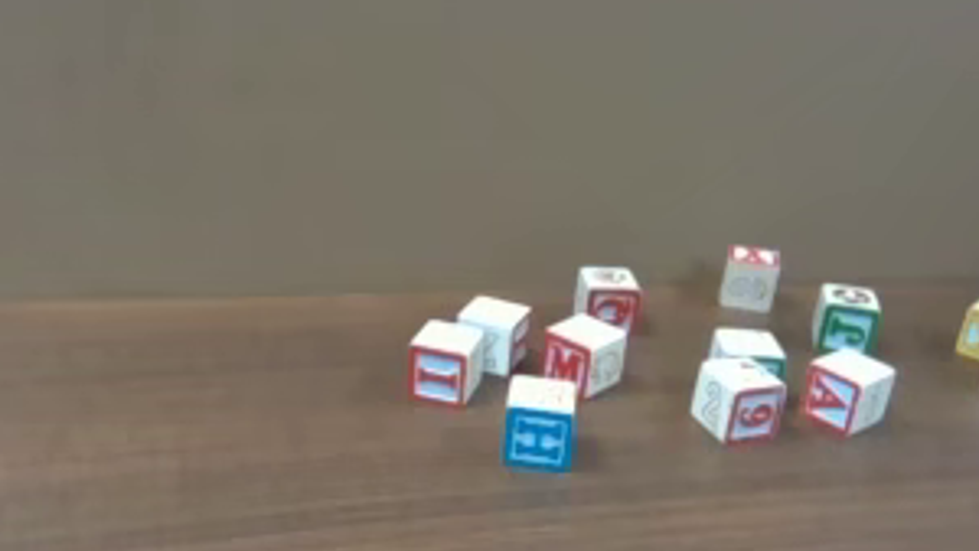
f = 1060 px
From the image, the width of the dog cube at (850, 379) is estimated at 3.8 cm.
